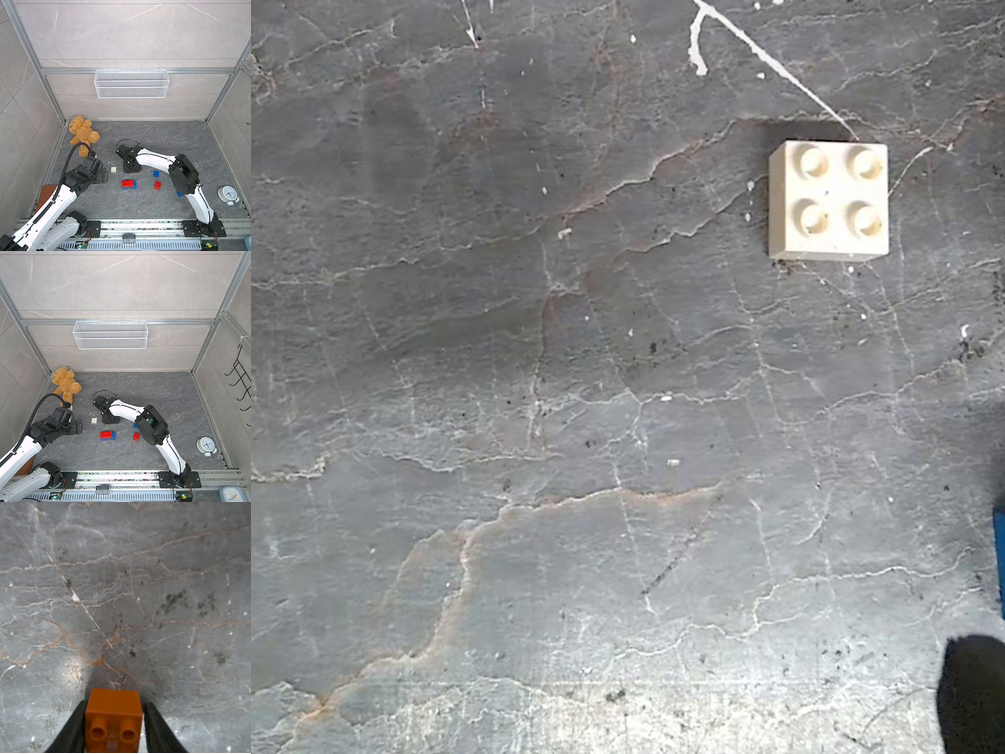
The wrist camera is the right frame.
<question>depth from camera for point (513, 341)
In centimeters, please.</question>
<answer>About 23.0 cm from the camera.</answer>
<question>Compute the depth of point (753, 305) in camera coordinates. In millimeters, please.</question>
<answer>That's 236 mm.</answer>
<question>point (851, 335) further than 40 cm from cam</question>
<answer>No.</answer>
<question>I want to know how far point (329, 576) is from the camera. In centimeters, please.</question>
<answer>It's roughly 22.7 cm from the lens.</answer>
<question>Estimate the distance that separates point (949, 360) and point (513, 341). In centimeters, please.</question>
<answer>Somewhere around 14.0 cm.</answer>
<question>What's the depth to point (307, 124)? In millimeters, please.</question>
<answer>Roughly 223 mm from the viewpoint.</answer>
